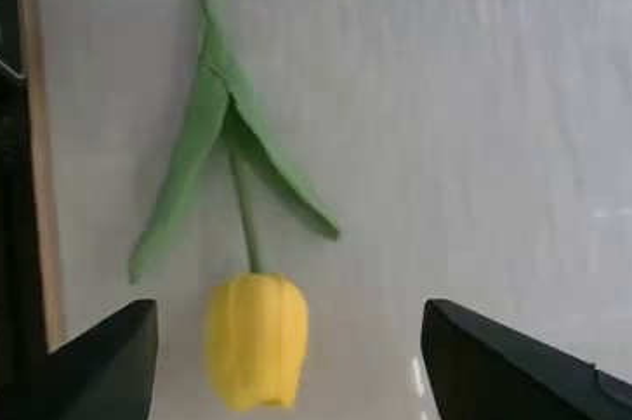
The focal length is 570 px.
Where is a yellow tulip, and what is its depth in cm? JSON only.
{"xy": [254, 339], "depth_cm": 17.8}
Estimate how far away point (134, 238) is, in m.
0.21
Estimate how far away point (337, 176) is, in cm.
21.5
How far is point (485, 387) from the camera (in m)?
0.08
